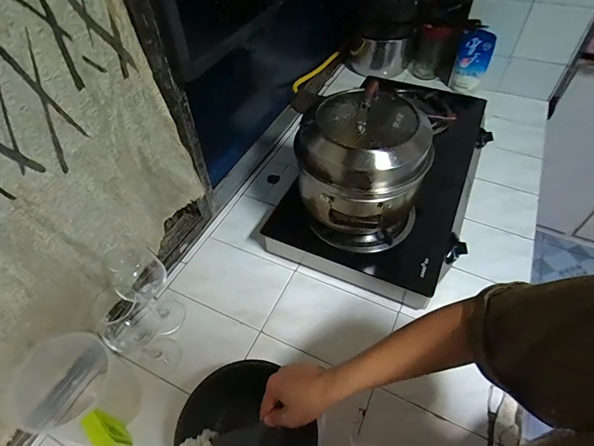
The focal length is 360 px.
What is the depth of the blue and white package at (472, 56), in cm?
113.4
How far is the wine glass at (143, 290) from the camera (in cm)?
65.5
